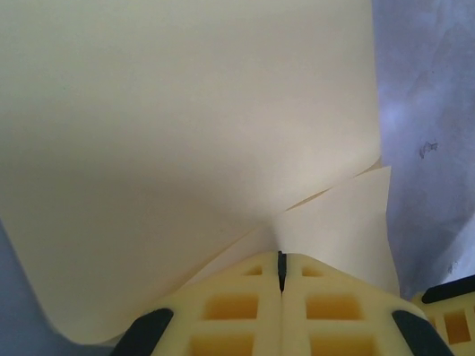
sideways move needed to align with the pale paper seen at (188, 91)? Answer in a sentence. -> My estimate is 2.0 centimetres to the left.
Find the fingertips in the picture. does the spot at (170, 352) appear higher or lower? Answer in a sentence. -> In the picture, the spot at (170, 352) appears lower than the fingertips.
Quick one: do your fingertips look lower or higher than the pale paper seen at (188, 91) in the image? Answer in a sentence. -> The fingertips are lower in the image.
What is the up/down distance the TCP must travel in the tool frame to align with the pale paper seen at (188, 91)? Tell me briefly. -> Approximately 4.9 centimetres up.
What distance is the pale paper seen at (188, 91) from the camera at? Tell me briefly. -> Somewhere near 7.5 centimetres.
